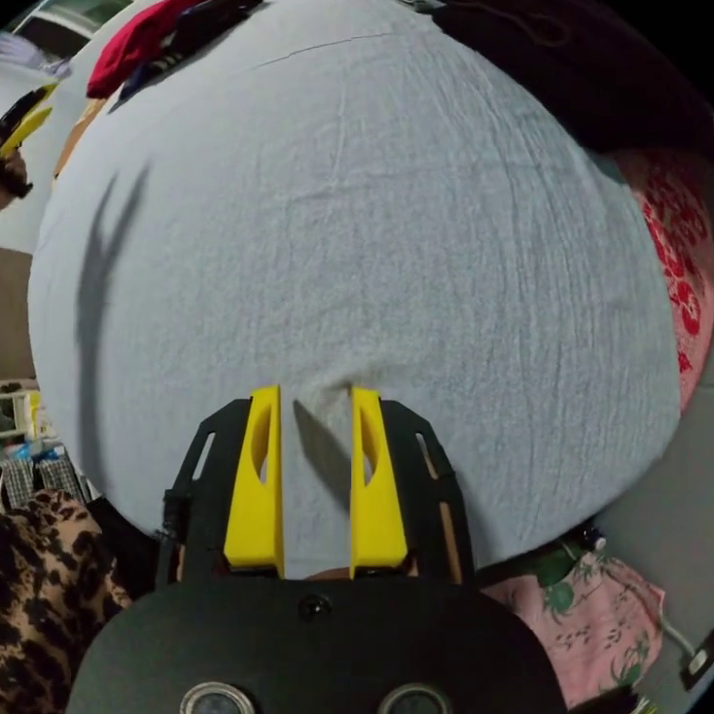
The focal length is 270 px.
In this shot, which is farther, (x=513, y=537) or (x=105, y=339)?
(x=105, y=339)

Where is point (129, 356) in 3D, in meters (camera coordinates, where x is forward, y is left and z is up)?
(0.213, 0.224, 0.010)

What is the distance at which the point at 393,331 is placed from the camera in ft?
0.586

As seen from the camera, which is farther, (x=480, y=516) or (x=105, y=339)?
(x=105, y=339)

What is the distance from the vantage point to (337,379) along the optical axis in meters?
0.181

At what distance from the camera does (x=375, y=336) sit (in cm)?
17.9

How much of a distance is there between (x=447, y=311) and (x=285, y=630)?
0.584 feet

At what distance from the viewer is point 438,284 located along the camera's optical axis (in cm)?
17.7

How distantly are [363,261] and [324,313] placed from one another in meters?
0.045

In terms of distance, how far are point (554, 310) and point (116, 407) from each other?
0.401 metres

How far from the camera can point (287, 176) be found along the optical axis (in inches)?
7.88

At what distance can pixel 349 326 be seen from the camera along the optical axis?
182 millimetres

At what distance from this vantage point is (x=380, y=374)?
0.577 feet

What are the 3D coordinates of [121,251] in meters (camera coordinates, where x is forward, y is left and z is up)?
(0.228, 0.260, 0.136)

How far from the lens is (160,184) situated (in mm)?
226

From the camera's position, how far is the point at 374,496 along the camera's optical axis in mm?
70

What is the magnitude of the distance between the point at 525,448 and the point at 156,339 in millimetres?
311

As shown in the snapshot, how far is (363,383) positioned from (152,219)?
279mm

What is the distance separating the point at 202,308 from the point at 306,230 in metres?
0.104

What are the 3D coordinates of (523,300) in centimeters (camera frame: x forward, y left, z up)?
(16.6, -11.2, 4.1)
